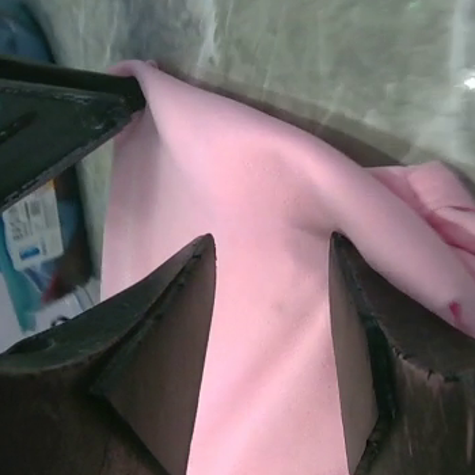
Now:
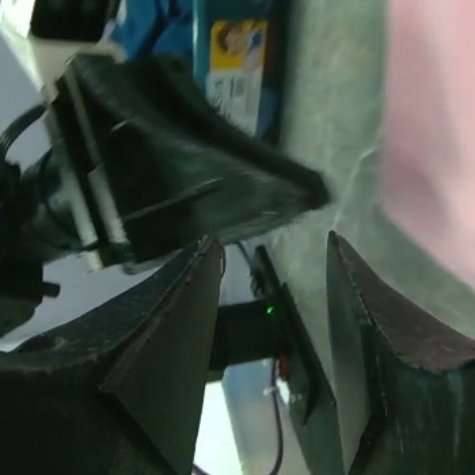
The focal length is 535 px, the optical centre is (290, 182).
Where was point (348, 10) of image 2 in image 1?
[104, 160]
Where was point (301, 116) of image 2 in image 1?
[96, 228]
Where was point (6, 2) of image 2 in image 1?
out of view
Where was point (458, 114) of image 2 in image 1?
hidden
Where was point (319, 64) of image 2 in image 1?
[97, 193]
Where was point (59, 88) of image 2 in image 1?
out of view
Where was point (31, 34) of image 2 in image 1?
out of view
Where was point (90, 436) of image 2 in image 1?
on the gripper
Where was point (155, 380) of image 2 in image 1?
on the gripper
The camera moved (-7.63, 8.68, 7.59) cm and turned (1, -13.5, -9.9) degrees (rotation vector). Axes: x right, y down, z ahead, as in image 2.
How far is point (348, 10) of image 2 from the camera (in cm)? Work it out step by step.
Same point in image 1: (104, 160)
Lens distortion: small
With the camera's turn undone = (104, 160) rotated by (-1, 13.5, 9.9) degrees = (242, 151)
Parallax in y = 151 - 10 = 141 px
Pixels from centre = 151 - 182 = -31 px
Depth = (focal length × move down - pixels from centre × move ahead) / parallax = (535 × 8.68 - (-31) × 7.59) / 141 = (4643.8 - (-235.29)) / 141 = 4879.09 / 141 = 34.6 cm
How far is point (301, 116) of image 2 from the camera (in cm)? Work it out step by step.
Same point in image 1: (96, 228)
Lens distortion: small
With the camera's turn undone = (96, 228) rotated by (-1, 13.5, 9.9) degrees = (224, 213)
Parallax in y = 213 - 116 = 97 px
Pixels from centre = 213 - 182 = 31 px
Depth = (focal length × move down - pixels from centre × move ahead) / parallax = (535 × 8.68 - 31 × 7.59) / 97 = (4643.8 - 235.29) / 97 = 4408.51 / 97 = 45.4 cm
